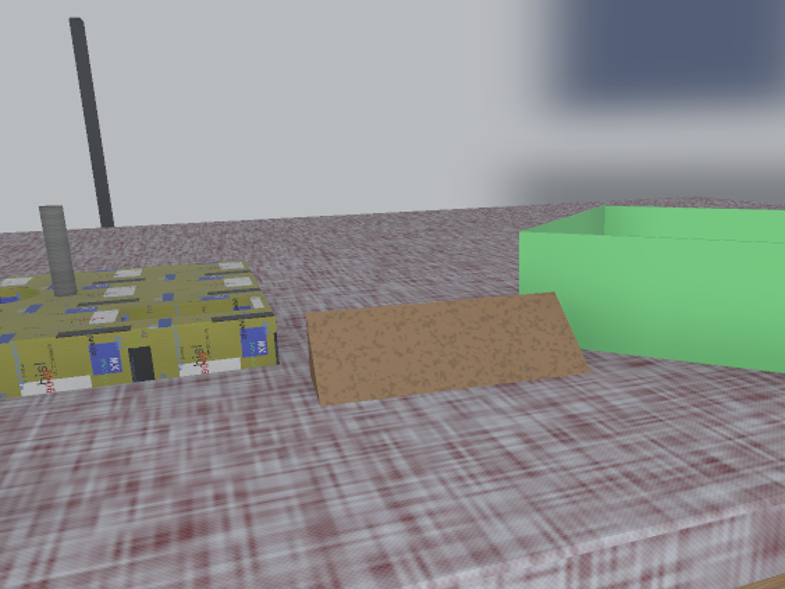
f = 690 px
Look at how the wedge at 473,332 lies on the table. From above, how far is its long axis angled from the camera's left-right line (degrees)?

12 degrees.

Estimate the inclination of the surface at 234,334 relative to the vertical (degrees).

0 degrees.

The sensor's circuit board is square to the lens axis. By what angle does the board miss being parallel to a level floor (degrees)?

78 degrees.

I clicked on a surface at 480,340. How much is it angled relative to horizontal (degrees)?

36 degrees.

